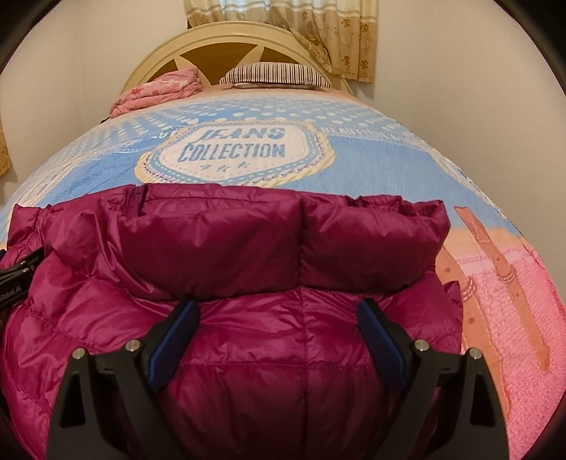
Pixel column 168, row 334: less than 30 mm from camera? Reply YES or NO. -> NO
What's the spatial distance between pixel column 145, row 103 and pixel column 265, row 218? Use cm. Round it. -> Roughly 130 cm in a straight line.
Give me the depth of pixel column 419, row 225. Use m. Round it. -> About 0.10 m from the camera.
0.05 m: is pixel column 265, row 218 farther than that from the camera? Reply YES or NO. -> YES
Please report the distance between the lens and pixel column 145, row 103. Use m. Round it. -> Pixel column 145, row 103 sits about 0.87 m away.
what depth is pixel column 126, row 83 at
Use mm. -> Its depth is about 1073 mm.
